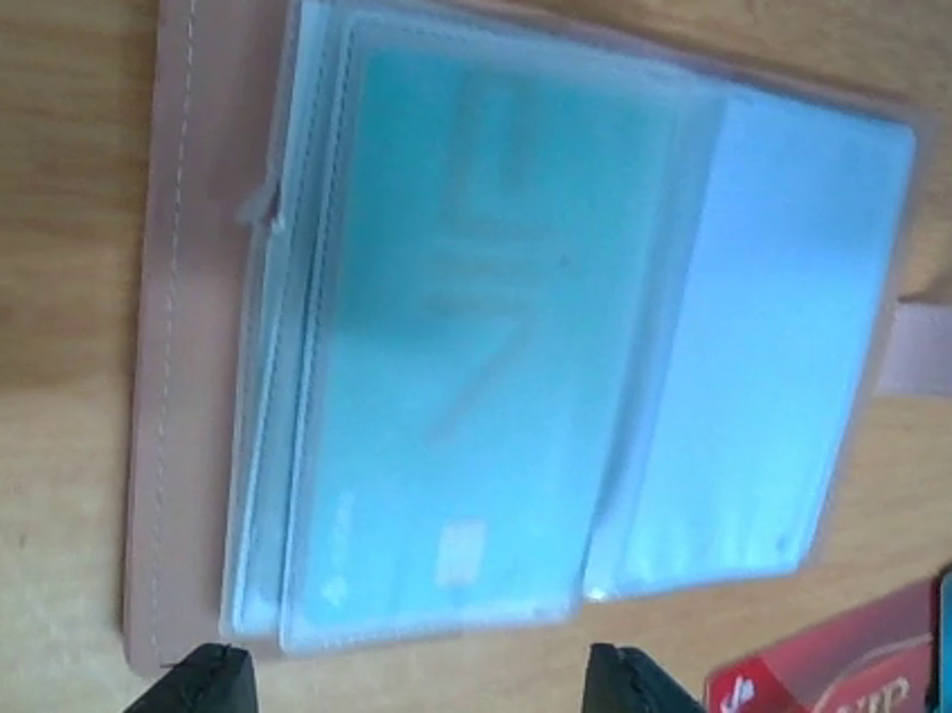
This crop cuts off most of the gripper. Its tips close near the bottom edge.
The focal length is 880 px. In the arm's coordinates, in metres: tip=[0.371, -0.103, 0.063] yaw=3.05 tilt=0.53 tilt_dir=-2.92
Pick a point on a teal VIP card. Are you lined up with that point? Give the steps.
Teal VIP card: at (498, 226)
Spot straight below the gripper: (280, 534)
Gap right in the picture ≈ 0.035 m
Gap up in the picture ≈ 0.044 m
Picture right, in the arm's axes = (cos(yaw), sin(yaw)) = (cos(3.05), sin(3.05)) = (-0.996, 0.091)
Picture up, in the arm's axes = (-sin(yaw), cos(yaw)) = (-0.091, -0.996)
Move = gap right × picture right + gap up × picture up = 0.035 × (-0.996, 0.091) + 0.044 × (-0.091, -0.996) = (-0.039, -0.041) m
New position = tip + move = (0.371, -0.103) + (-0.039, -0.041) = (0.332, -0.144) m
Distance to move = √((-0.039)² + (-0.041)²) = 0.057 m
Lined up (within 0.02 m)? 0.057 ≥ 0.02, so no
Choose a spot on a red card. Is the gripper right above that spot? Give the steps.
Red card: at (822, 702)
Spot straight below the gripper: (280, 534)
Gap right in the picture ≈ 0.150 m
Gap up in the picture ≈ -0.088 m
Picture right, in the arm's axes = (cos(yaw), sin(yaw)) = (cos(3.05), sin(3.05)) = (-0.996, 0.091)
Picture up, in the arm's axes = (-sin(yaw), cos(yaw)) = (-0.091, -0.996)
Move = gap right × picture right + gap up × picture up = 0.150 × (-0.996, 0.091) + (-0.088) × (-0.091, -0.996) = (-0.141, 0.101) m
New position = tip + move = (0.371, -0.103) + (-0.141, 0.101) = (0.230, -0.002) m
Distance to move = √((-0.141)² + 0.101²) = 0.173 m
Lined up (within 0.02 m)? 0.173 ≥ 0.02, so no
